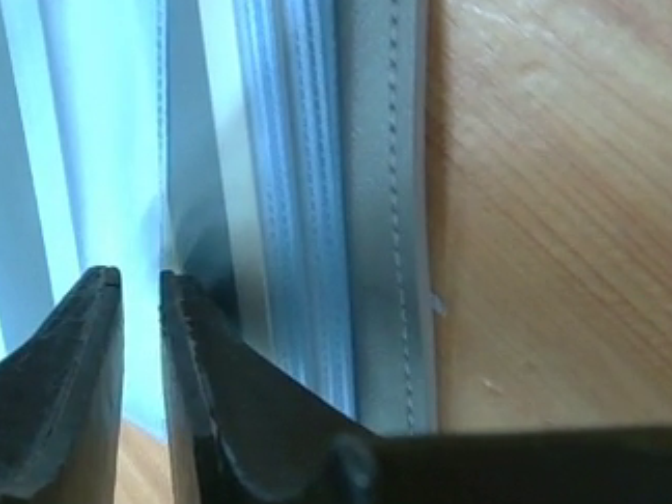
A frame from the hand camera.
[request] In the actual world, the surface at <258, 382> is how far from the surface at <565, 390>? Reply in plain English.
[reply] A straight line from the surface at <258, 382> to the surface at <565, 390> would be 5.5 centimeters long.
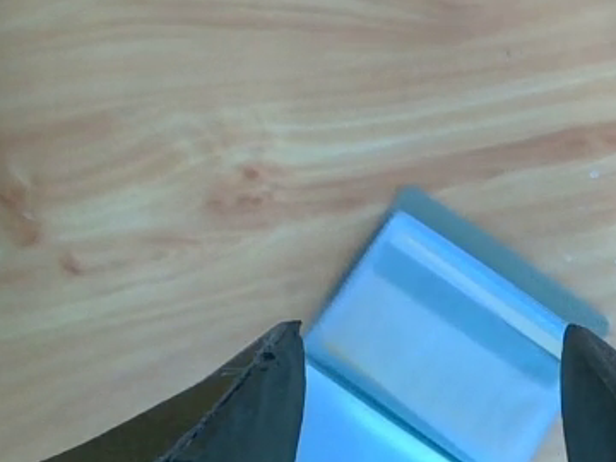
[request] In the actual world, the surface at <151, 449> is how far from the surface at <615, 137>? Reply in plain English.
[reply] A straight line from the surface at <151, 449> to the surface at <615, 137> would be 27.6 centimeters long.
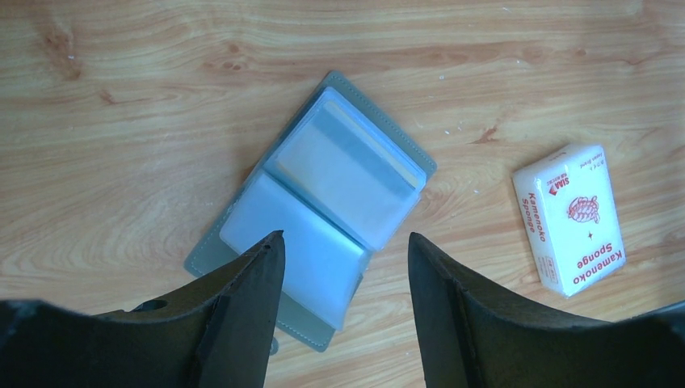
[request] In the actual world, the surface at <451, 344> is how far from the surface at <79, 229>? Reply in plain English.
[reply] A straight line from the surface at <451, 344> to the surface at <79, 229> would be 22.2 centimeters long.
